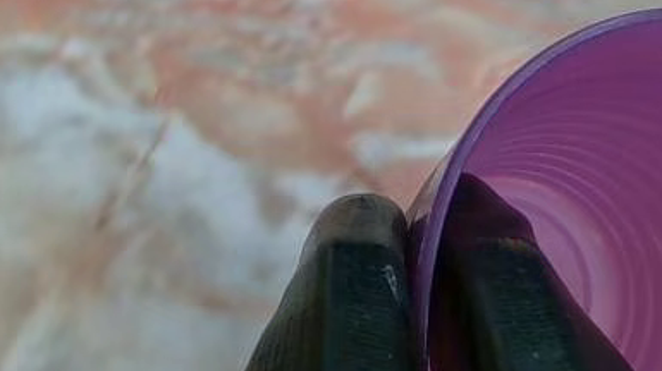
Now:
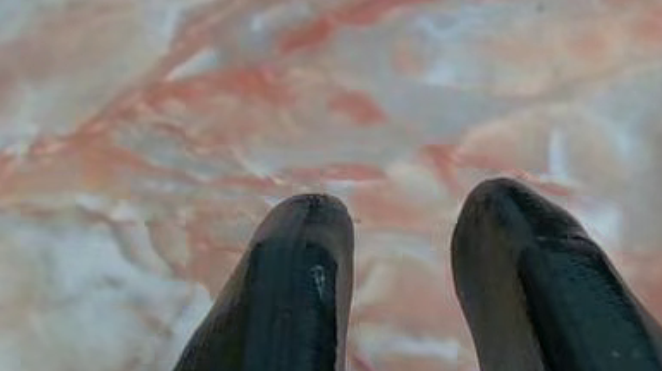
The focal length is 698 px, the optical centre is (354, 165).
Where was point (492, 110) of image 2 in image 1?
out of view
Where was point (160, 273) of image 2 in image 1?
[128, 106]
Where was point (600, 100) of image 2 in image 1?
out of view
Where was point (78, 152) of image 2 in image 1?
out of view
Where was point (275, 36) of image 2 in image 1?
out of view
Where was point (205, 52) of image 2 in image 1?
out of view
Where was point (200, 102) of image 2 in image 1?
out of view
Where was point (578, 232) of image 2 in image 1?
on the gripper
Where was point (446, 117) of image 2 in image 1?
out of view
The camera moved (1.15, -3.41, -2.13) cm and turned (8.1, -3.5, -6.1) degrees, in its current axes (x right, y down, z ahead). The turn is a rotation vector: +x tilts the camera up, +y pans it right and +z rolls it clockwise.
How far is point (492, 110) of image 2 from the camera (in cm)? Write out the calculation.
Same point in image 1: out of view, so can't triangulate
Depth ≈ 32.3 cm
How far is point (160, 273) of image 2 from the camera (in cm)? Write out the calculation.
Same point in image 1: (128, 106)
Lens distortion: small
Corrected for the turn = (128, 106) rotated by (-8.1, 3.5, 6.1) degrees = (177, 184)
Parallax in y = 184 − 273 = -89 px
Pixels from centre = 184 − 165 = 19 px
Depth = (focal length × move down − pixels from centre × move ahead) / parallax = (698 × (-3.41) − 19 × (-2.13)) / (-89) = (-2380.18 − (-40.47)) / (-89) = -2339.71 / (-89) = 26.3 cm
